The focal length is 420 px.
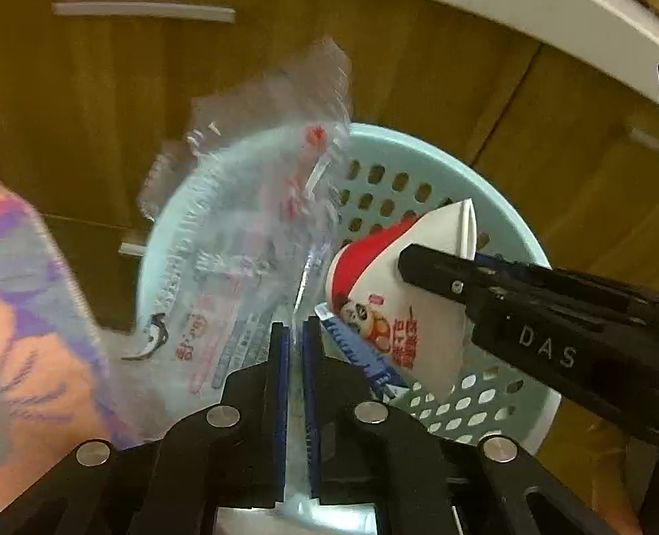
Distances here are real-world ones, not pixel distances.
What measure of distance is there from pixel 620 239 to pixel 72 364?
59.9cm

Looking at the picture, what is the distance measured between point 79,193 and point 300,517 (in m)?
0.420

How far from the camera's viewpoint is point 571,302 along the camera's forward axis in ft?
0.387

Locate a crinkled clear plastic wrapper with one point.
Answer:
[240, 243]

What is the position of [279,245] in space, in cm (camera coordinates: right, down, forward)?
(-1.8, -0.8, 14.6)

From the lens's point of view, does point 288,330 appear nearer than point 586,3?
Yes

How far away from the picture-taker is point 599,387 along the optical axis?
0.088 meters

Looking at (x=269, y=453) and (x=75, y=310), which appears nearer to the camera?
(x=269, y=453)

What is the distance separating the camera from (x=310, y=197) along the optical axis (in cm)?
14.5

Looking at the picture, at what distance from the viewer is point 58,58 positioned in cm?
26.1

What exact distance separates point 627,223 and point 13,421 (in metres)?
0.605

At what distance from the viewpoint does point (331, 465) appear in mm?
71

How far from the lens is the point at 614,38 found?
0.729ft

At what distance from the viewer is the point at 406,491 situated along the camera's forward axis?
2.35 inches

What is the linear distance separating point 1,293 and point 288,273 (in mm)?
116

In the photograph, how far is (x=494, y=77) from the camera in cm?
28.6

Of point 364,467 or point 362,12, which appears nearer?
point 364,467

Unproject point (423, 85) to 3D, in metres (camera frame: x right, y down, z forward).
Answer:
(0.077, -0.142, 0.300)
